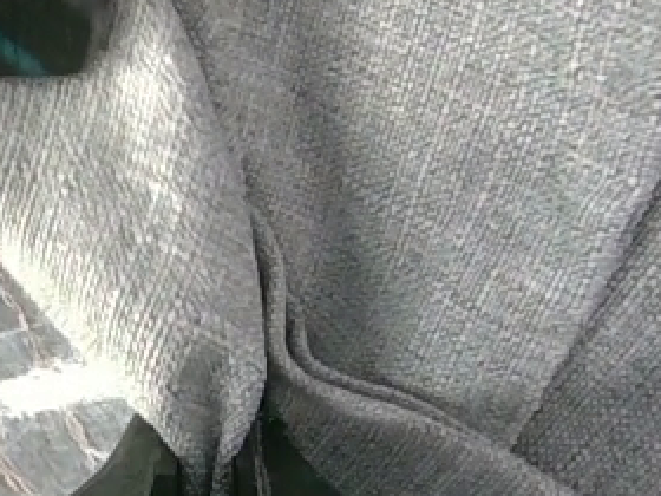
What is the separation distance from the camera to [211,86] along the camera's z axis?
0.448 feet

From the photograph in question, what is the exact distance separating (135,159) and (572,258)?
5.9 centimetres

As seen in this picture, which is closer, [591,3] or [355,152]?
[591,3]

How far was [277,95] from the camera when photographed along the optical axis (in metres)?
0.135

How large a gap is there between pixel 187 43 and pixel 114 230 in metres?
0.028

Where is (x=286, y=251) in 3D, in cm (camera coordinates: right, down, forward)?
(-0.7, 0.1, 14.0)

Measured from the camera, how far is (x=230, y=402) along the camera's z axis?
4.76 inches

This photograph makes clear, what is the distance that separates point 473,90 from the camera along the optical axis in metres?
0.122

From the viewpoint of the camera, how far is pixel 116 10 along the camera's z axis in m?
0.126

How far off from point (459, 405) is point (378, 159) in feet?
0.121

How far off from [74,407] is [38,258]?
0.051m

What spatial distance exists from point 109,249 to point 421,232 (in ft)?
0.143

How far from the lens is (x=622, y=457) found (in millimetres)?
127

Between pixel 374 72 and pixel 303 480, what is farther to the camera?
pixel 374 72

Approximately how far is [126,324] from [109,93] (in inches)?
1.28

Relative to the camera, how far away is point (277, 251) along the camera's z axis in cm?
13.7

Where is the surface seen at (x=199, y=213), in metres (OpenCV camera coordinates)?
(-0.018, -0.005, 0.123)

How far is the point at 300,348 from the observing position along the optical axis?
0.455 feet

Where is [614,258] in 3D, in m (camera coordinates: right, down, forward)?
(0.035, 0.001, 0.119)

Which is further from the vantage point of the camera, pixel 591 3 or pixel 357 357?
pixel 357 357

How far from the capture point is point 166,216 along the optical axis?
124 millimetres
